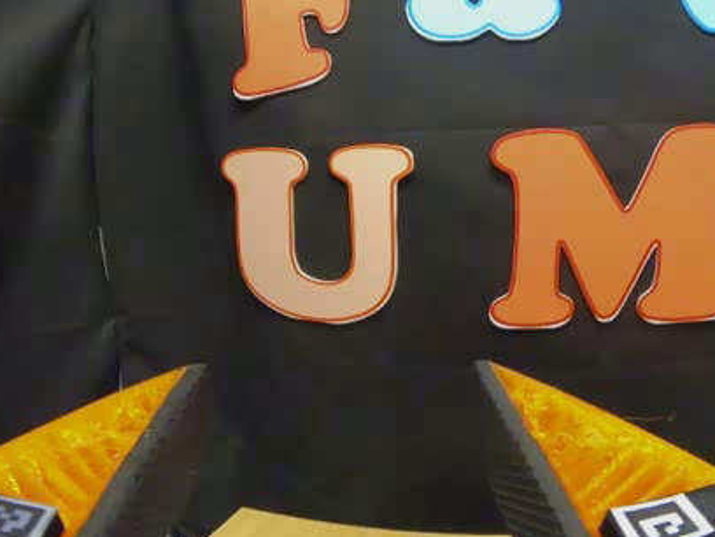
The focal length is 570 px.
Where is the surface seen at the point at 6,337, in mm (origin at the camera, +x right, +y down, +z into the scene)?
(-566, 160, 792)

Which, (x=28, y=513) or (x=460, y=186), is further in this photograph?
(x=460, y=186)

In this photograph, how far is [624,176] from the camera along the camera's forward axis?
0.669 metres

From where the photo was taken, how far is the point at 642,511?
0.257 feet

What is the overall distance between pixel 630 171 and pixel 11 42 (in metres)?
0.997

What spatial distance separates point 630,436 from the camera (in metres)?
0.111

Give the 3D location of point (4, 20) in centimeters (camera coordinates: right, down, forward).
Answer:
(-60.5, -44.1, 72.2)

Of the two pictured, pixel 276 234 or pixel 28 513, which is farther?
pixel 276 234

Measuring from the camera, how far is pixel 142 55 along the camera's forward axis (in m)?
0.922

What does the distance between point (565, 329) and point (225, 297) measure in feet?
1.785

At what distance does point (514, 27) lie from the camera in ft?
2.294

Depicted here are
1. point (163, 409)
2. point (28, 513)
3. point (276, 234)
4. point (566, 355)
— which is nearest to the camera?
point (28, 513)

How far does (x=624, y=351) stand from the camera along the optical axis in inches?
27.24

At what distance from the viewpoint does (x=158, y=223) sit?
969mm

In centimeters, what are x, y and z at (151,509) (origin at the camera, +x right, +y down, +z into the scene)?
(-4.3, 6.3, 10.8)

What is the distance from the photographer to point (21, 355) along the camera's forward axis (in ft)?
2.717

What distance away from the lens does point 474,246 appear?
0.746m

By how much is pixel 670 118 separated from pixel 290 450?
79.6 centimetres

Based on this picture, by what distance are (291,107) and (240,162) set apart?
5.15 inches

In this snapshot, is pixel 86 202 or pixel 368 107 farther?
pixel 86 202

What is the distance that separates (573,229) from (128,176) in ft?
2.541

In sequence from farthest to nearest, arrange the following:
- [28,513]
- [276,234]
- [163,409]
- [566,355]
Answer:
[276,234] → [566,355] → [163,409] → [28,513]

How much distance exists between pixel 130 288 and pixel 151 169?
0.860 ft
